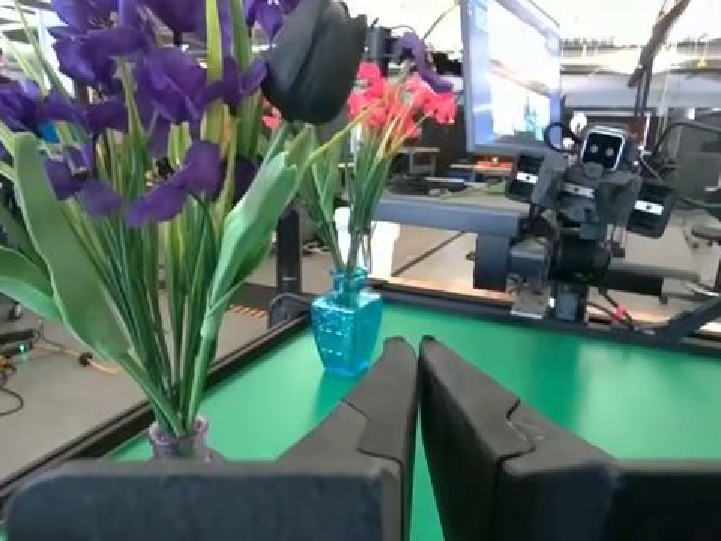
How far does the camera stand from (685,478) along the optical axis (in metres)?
0.034

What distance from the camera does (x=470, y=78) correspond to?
3.298ft

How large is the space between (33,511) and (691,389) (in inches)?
27.21

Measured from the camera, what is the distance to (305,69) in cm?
17.5

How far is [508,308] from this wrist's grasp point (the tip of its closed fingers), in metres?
0.729

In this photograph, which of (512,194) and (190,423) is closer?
(190,423)

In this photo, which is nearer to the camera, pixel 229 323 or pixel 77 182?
pixel 77 182

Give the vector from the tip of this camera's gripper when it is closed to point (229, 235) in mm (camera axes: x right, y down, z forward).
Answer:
(-67, -35, 91)

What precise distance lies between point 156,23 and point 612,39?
522.4 cm

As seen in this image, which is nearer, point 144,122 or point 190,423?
point 144,122

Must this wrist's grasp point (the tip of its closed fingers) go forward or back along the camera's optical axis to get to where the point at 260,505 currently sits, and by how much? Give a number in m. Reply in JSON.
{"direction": "back", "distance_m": 0.074}

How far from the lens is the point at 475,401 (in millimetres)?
73

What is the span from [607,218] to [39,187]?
52.5 centimetres

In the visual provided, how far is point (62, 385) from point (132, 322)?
245.3cm

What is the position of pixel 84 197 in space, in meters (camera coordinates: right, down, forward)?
(-0.110, -0.029, 0.197)

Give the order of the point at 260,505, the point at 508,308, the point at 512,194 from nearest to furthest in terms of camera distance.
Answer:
the point at 260,505 → the point at 512,194 → the point at 508,308

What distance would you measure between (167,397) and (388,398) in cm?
20.4

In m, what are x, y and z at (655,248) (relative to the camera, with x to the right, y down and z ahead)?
(0.649, -0.048, 1.045)

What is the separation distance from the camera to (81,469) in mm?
35

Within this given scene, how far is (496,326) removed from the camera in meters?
0.751

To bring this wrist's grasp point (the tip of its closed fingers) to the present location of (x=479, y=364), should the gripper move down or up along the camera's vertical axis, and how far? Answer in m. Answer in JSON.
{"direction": "down", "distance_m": 0.102}

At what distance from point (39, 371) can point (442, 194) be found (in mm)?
2237

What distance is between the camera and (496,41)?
109.6 centimetres

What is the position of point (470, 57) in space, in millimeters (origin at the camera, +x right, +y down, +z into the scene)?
(229, -439, 999)

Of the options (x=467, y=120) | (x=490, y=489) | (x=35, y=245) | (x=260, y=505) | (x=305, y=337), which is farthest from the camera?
(x=467, y=120)

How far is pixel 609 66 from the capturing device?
4.460m

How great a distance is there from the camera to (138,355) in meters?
0.239
